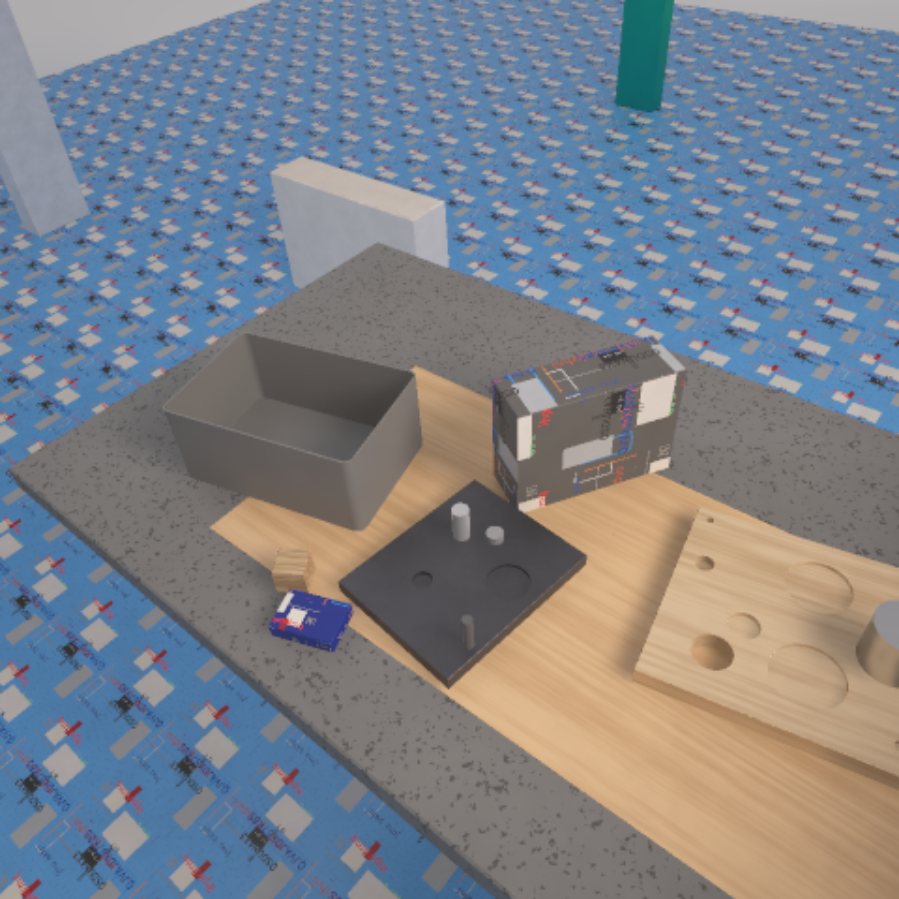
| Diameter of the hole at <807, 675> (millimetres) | 52 |
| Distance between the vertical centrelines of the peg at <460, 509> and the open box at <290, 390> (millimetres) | 190 |
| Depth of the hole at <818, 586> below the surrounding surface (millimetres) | 4 |
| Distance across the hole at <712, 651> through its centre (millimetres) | 30 |
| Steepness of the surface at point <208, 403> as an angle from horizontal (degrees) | 90 |
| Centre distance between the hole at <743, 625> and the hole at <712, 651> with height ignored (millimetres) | 35 |
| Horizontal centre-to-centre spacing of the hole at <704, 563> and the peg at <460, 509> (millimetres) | 197 |
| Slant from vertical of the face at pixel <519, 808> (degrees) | 90 |
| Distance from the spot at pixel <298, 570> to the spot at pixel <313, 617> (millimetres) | 42 |
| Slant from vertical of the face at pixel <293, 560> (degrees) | 90 |
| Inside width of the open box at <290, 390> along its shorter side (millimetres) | 126 |
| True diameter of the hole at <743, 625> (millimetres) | 24 |
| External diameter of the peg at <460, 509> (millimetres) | 15 |
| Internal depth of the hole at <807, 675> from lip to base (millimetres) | 3 |
